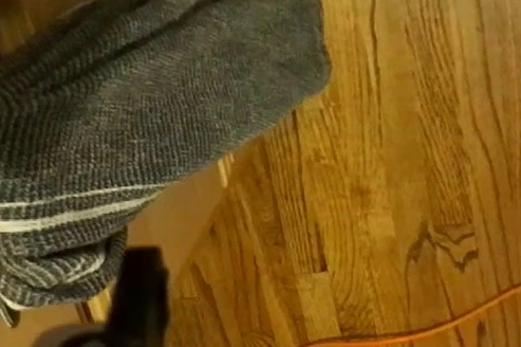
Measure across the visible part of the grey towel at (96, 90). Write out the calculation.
Real size ~ 10.8 cm
Opposite edges: (42, 31), (178, 179)
Size in the image = sqrt((178 - 42)**2 + (179 - 31)**2) = 201 px
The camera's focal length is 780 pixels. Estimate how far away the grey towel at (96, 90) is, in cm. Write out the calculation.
Distance = focal length * real size / size in the image = 780 * 10.8 / 201 = 41.9 cm
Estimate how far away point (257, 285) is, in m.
1.250
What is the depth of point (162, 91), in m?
0.425
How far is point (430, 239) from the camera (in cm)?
115.7
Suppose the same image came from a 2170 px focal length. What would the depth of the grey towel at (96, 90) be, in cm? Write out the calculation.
Distance = focal length * real size / size in the image = 2170 * 10.8 / 201 = 116.6 cm
